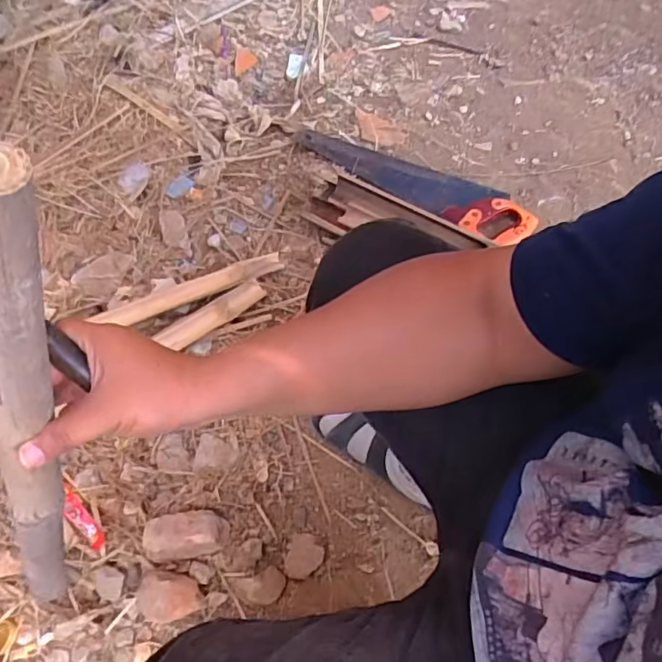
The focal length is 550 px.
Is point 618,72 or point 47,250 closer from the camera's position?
point 47,250

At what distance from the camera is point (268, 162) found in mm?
1197

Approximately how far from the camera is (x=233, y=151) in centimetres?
122.6

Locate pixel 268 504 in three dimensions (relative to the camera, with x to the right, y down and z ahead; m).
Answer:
(-0.092, 0.258, 0.822)

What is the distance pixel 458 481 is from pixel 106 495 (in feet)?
1.858

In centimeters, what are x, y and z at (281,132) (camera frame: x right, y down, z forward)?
(-11.4, -45.5, 124.8)

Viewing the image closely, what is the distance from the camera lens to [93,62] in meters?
1.260

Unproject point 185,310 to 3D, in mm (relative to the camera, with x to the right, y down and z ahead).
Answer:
(-253, -35, 956)

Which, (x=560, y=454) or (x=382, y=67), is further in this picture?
(x=382, y=67)

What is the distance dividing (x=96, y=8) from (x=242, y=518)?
1343 millimetres

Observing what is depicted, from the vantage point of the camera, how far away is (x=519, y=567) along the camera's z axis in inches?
14.23

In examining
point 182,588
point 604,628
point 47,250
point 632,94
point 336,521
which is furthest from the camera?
point 632,94

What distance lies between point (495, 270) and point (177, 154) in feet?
3.145

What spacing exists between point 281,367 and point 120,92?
1091 millimetres

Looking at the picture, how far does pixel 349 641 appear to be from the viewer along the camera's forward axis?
410 mm

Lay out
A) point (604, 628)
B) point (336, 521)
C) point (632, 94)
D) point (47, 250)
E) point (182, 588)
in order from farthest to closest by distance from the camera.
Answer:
point (632, 94) > point (47, 250) > point (336, 521) > point (182, 588) > point (604, 628)

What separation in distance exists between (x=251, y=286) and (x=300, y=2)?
1069 millimetres

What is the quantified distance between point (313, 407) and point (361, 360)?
0.175ft

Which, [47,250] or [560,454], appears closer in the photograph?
[560,454]

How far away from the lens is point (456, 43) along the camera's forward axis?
1559mm

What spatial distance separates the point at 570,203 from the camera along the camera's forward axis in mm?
1155

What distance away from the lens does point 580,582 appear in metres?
0.320

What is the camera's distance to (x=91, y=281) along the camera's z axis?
962mm
